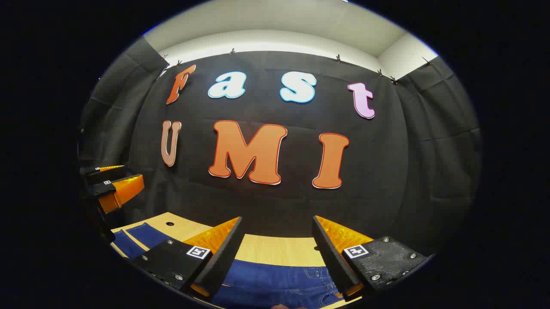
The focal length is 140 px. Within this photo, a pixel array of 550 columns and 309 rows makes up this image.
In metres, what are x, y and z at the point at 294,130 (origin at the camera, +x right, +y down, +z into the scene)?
(0.086, -0.147, 0.642)

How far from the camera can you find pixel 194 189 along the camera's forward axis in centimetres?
65.3

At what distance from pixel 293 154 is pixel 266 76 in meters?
0.516

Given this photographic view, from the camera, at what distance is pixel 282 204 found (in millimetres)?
662

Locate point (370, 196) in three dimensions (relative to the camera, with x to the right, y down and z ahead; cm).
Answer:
(56.6, 26.3, 65.8)

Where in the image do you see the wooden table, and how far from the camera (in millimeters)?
(275, 251), 501 millimeters

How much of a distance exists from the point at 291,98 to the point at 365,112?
17.03 inches

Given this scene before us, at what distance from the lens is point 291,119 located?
2.109 ft

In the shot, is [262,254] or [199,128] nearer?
[262,254]

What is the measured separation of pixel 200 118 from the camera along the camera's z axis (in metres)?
0.647

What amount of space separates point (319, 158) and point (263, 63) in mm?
709

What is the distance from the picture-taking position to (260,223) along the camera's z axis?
0.671 meters

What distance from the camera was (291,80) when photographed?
642mm

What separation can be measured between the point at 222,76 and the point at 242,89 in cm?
18.6

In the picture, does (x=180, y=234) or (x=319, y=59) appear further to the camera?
(x=319, y=59)

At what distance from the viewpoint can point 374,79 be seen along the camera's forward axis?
61.5 cm

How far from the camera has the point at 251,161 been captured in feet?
2.088
